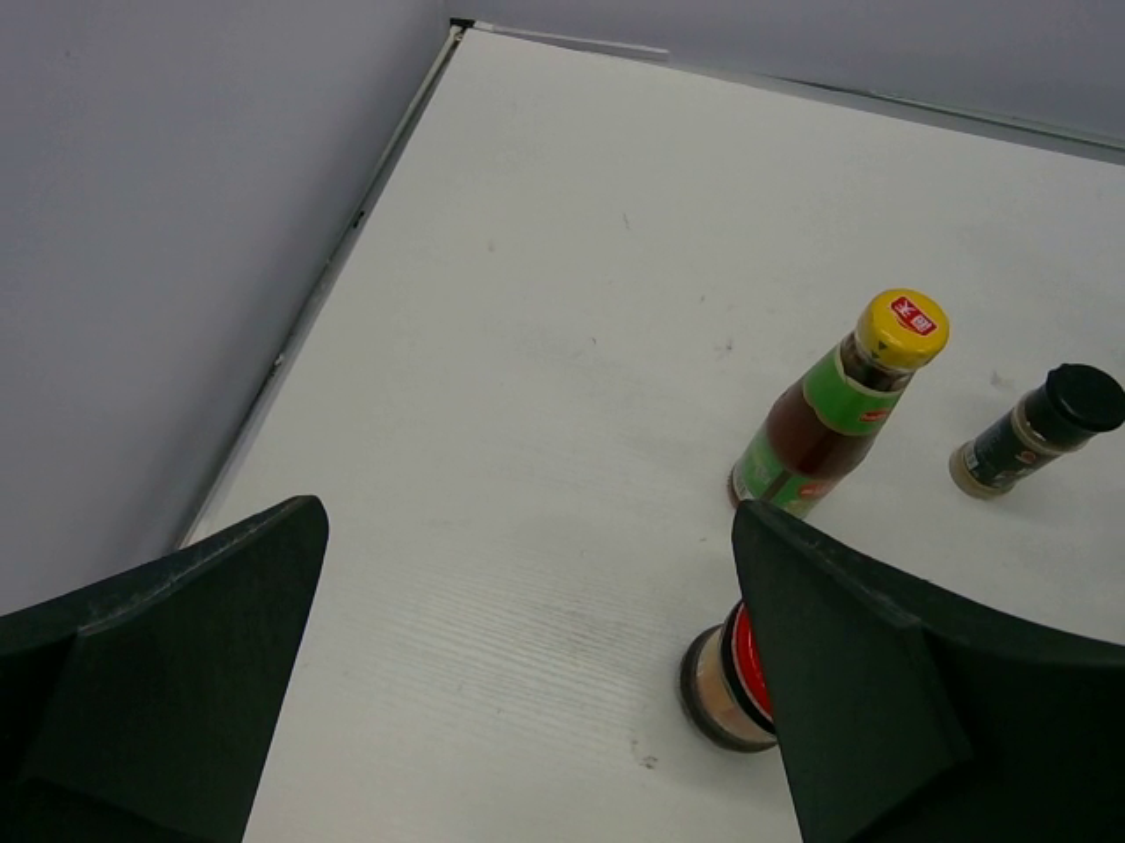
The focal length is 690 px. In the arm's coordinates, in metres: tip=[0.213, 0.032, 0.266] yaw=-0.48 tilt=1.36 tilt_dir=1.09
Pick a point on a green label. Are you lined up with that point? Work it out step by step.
Green label: pixel (835, 413)
Going straight down, the gripper lands at: (531, 680)
Offset right in the image ≈ 0.131 m
Offset up in the image ≈ 0.094 m
Image right, in the arm's axes = (cos(yaw), sin(yaw)) = (cos(-0.48), sin(-0.48)) = (0.887, -0.462)
Image up, in the arm's axes = (-sin(yaw), cos(yaw)) = (0.462, 0.887)
Move = offset right × image right + offset up × image up = 0.131 × (0.887, -0.462) + 0.094 × (0.462, 0.887) = (0.160, 0.023) m
Target = tip + move = (0.213, 0.032) + (0.160, 0.023) = (0.373, 0.055) m
Distance to move = √(0.160² + 0.023²) = 0.162 m
Lined up (within 0.02 m)? 0.162 ≥ 0.02, so no
